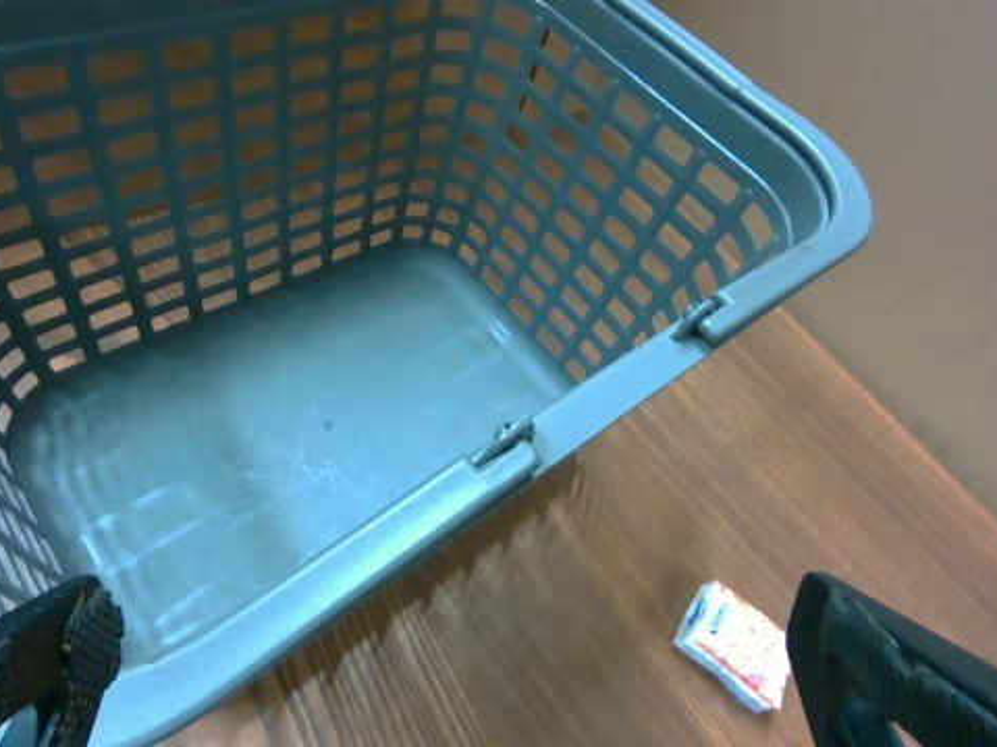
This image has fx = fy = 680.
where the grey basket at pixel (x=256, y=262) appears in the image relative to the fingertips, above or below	above
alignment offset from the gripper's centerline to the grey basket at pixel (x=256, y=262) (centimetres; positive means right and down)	-14.1, 6.7
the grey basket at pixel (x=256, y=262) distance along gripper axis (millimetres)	396
